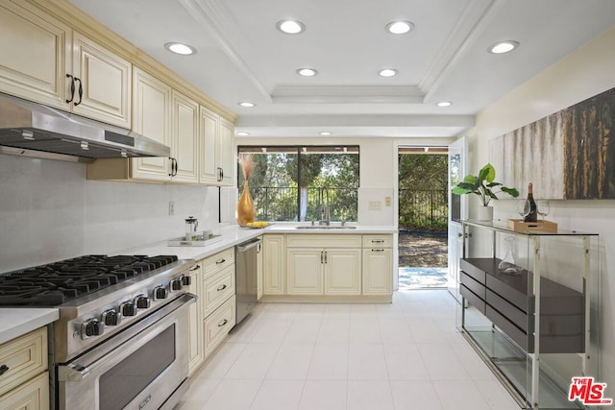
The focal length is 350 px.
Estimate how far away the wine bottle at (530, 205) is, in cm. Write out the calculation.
Edge pixels: (531, 183), (528, 221)
True size: about 26.1 cm
Apparent size = sqrt((531 - 528)^2 + (221 - 183)^2) = 38 px
Depth = focal length * true size / apparent size = 350 * 26.1 / 38 = 240.4 cm
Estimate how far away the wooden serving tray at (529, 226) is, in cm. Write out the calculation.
Edge pixels: (507, 225), (557, 226)
True size: about 31.9 cm
Apparent size = sqrt((557 - 507)^2 + (226 - 225)^2) = 50 px
Depth = focal length * true size / apparent size = 350 * 31.9 / 50 = 223.3 cm
